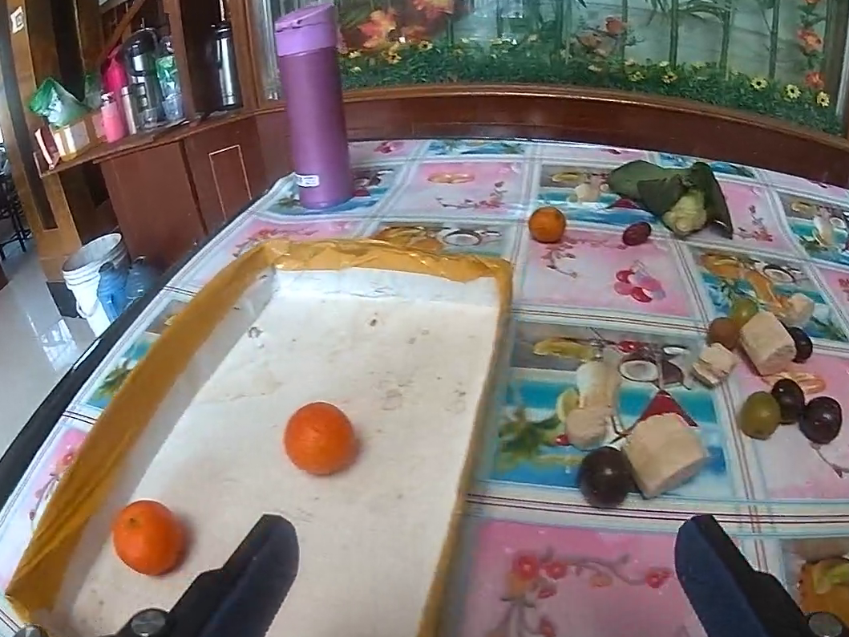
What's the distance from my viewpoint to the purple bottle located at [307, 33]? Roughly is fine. I'd say 361 mm.
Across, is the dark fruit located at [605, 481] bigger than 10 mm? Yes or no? Yes.
